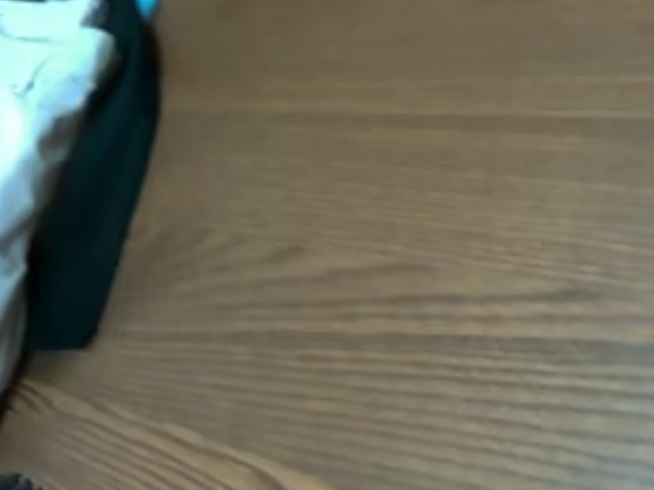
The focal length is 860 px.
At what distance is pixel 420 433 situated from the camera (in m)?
0.414

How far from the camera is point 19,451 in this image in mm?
578

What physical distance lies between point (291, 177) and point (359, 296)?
110 millimetres

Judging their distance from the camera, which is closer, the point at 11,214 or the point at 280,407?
the point at 280,407

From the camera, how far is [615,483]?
1.141 ft

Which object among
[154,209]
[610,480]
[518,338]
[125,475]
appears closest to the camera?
[610,480]

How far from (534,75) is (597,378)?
182 millimetres

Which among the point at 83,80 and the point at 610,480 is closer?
the point at 610,480

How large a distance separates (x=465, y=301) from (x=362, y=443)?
8.7 cm

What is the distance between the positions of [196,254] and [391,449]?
0.207 m

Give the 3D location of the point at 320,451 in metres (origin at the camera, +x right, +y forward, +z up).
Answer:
(-0.001, 0.442, -0.104)

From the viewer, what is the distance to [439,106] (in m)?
0.498

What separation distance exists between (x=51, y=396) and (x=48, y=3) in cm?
35.1

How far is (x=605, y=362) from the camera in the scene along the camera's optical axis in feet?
1.221

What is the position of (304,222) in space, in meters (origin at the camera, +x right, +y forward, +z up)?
(-0.011, 0.520, 0.014)

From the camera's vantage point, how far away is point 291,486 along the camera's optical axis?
17.50 inches

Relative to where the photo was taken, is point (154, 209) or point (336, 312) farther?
point (154, 209)

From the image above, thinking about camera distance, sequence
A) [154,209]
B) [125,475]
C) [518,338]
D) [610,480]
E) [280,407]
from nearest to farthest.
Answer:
[610,480] → [518,338] → [280,407] → [125,475] → [154,209]

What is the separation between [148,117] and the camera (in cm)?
65.2

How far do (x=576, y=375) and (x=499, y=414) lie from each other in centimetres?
4.1

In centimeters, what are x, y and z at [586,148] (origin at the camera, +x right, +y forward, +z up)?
(13.4, 42.5, 4.9)

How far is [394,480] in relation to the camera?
41.1 centimetres

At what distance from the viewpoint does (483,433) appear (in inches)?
15.50
